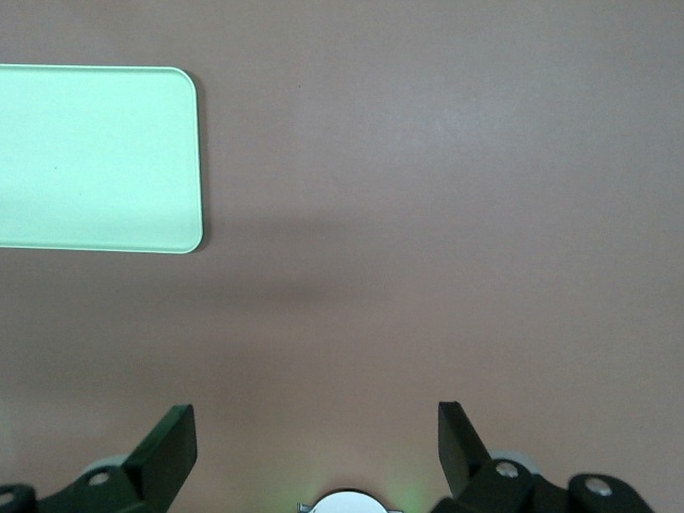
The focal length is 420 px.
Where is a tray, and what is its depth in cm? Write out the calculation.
Location: (100, 144)
Edges: (100, 66), (100, 249)
Apparent size = 249 - 66 = 183 px
Physical size ≈ 26.7 cm
Distance = focal length * physical size / apparent size = 420 * 26.7 / 183 = 61.3 cm
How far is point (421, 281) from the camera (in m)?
0.627
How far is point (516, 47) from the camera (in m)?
0.549
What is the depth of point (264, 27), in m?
0.561
